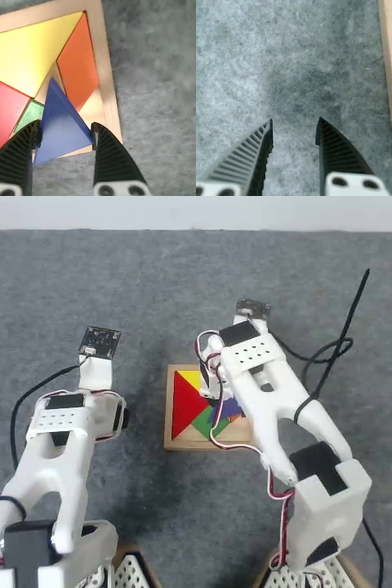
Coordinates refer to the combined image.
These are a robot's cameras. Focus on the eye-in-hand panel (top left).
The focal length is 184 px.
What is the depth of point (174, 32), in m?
0.128
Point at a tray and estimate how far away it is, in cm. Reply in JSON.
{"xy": [107, 81], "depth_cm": 13.9}
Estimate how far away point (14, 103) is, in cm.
14.7
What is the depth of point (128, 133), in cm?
16.6
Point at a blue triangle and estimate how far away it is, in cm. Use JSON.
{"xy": [60, 126], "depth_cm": 11.7}
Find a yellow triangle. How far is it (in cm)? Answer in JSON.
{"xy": [19, 57], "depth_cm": 13.2}
